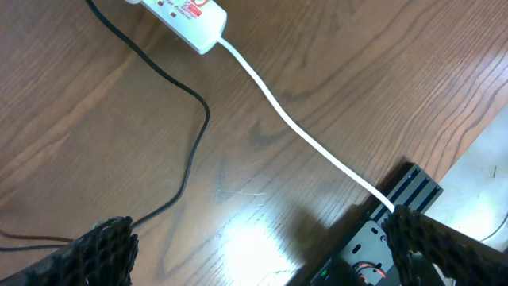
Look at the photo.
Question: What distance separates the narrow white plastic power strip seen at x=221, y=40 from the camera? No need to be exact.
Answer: 35 cm.

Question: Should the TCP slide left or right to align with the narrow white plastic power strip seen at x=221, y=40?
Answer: Left.

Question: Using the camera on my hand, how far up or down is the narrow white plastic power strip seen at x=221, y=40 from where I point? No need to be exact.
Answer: 5 cm up.

